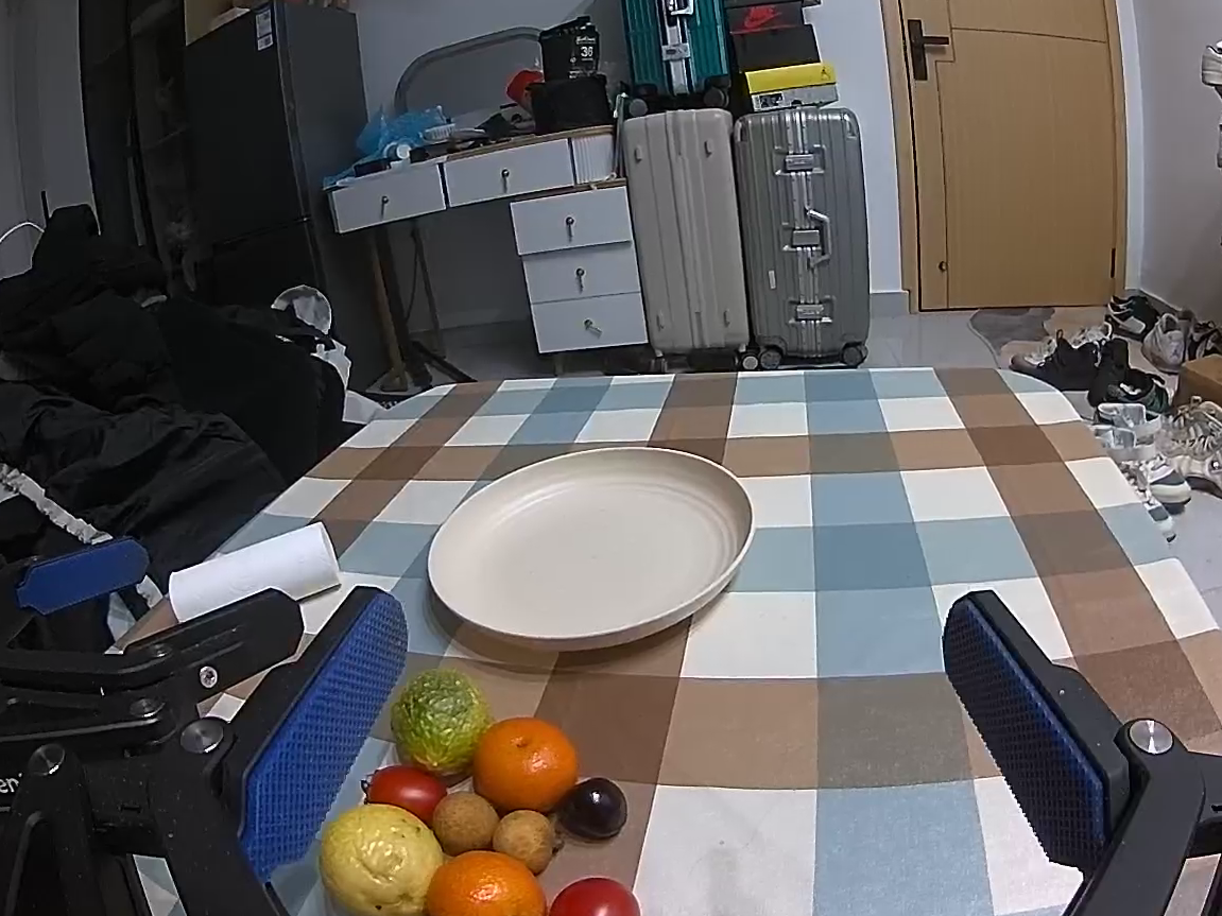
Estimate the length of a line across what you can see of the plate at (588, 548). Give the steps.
Real size ~ 20.9 cm
Edge pixels: (429, 573), (753, 524)
Size in pixels = sqrt((753 - 429)**2 + (573 - 524)**2) = 328 px
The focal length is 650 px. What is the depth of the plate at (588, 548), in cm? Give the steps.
Depth = focal length * real size / size in pixels = 650 * 20.9 / 328 = 41.4 cm
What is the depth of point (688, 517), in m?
0.445
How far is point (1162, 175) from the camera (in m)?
1.943
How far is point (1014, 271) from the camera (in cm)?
236.9
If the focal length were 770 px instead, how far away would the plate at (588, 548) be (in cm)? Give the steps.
Depth = focal length * real size / size in pixels = 770 * 20.9 / 328 = 49.1 cm
